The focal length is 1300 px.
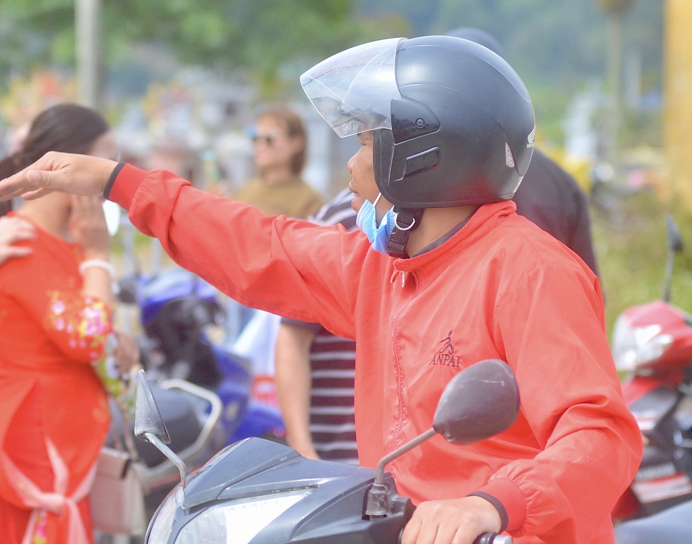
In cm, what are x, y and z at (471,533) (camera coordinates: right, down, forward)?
(17, 36, 181)

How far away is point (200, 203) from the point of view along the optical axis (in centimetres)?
245

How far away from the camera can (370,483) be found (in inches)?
76.2

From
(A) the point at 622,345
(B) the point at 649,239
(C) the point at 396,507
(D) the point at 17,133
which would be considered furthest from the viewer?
(B) the point at 649,239

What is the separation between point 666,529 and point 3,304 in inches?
77.0

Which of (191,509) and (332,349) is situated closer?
(191,509)

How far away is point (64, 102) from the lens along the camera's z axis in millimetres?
3940

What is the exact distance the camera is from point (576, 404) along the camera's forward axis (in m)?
2.00

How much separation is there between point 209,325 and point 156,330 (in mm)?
274

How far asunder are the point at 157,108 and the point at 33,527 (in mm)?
29986

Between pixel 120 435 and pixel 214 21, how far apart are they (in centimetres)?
3016

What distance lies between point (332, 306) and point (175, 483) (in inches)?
102

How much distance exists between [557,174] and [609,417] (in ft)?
6.85

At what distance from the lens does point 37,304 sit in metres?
3.78

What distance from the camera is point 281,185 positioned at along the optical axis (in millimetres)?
6279

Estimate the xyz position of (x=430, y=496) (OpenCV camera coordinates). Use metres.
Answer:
(0.14, 0.37, 2.16)

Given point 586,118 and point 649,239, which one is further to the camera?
point 586,118

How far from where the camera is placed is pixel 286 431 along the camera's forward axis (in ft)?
13.9

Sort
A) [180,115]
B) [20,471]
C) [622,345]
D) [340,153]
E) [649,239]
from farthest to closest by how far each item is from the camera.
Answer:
1. [180,115]
2. [340,153]
3. [649,239]
4. [622,345]
5. [20,471]

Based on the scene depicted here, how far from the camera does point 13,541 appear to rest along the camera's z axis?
387 cm

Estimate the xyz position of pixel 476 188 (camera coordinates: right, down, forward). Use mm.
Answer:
(219, -142, 2199)

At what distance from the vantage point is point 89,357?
383cm

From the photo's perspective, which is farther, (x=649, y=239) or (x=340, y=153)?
(x=340, y=153)
